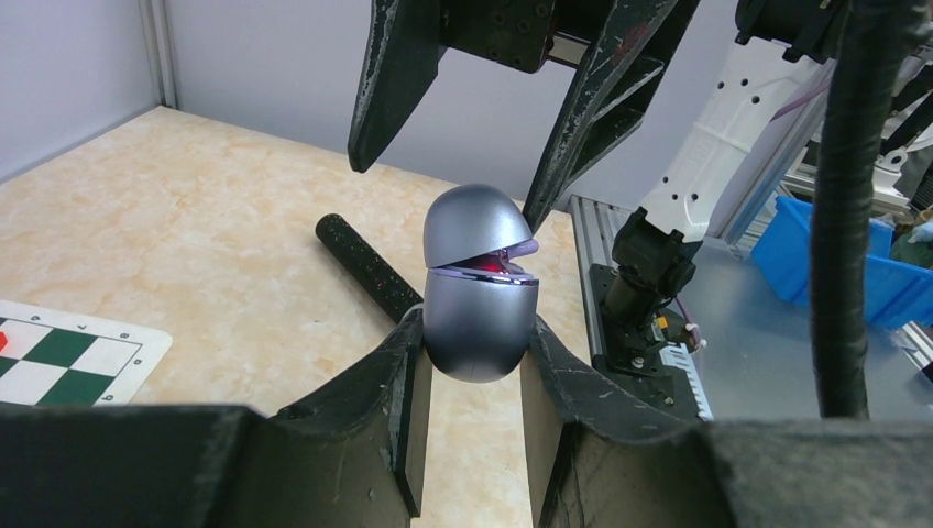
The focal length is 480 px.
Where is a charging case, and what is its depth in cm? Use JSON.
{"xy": [475, 290], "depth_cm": 10.4}
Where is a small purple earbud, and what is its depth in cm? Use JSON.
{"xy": [517, 249], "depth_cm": 11.7}
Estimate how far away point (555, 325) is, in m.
0.58
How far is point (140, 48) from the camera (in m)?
0.75
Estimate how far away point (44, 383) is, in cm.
37.3
